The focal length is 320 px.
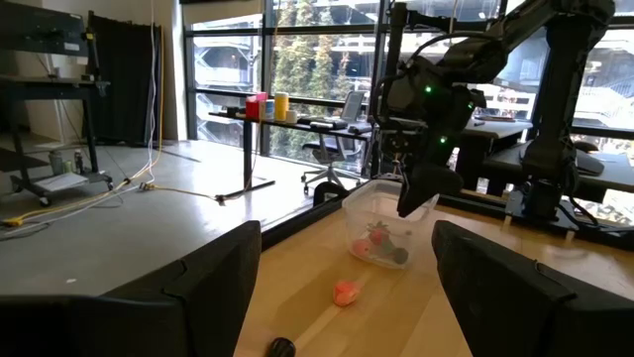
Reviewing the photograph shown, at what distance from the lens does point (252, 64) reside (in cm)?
386.6

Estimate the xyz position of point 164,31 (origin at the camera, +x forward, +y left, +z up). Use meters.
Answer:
(4.026, 1.961, 1.907)

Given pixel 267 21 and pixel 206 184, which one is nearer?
pixel 206 184

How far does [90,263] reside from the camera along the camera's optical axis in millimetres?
1779

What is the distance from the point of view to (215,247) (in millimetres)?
84

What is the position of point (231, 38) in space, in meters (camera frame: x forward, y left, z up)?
(3.919, 1.087, 1.764)

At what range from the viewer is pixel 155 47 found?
3873mm

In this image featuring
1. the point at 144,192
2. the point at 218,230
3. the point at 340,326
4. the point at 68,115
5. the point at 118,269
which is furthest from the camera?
the point at 68,115

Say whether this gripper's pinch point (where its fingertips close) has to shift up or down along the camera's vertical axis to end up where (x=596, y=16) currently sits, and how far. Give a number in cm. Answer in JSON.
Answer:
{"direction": "up", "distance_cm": 27.8}

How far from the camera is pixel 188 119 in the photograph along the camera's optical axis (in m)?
4.532

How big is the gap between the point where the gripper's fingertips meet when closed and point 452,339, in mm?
292

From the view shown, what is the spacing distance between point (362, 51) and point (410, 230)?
3.130 meters

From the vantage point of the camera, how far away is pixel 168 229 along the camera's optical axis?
221.7 centimetres

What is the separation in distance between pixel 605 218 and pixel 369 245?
55.5 cm

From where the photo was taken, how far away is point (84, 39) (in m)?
2.411

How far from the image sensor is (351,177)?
3.211 m

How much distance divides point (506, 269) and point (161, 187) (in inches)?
126.24

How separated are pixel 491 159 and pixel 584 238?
39.1 cm

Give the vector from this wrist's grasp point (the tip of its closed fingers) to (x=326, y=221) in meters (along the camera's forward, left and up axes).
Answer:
(0.485, -0.002, -0.054)

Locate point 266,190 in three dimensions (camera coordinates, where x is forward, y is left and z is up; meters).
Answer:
(3.095, 0.509, -0.085)

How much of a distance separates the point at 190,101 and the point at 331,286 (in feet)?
15.128

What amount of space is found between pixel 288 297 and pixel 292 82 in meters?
3.500

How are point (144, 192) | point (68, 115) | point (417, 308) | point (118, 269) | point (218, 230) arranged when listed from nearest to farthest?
point (417, 308), point (118, 269), point (218, 230), point (144, 192), point (68, 115)

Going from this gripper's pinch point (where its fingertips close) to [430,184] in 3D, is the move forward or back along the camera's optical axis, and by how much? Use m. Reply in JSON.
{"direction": "forward", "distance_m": 0.326}

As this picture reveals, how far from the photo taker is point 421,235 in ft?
1.863

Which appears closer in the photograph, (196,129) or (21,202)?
(21,202)

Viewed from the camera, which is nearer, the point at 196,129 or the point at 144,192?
the point at 144,192
